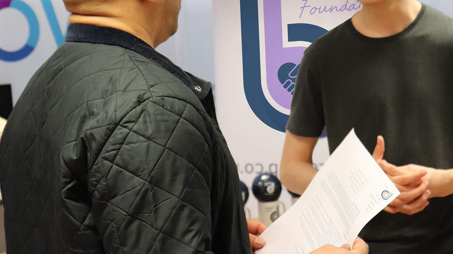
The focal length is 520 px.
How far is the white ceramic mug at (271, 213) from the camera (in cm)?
226.6
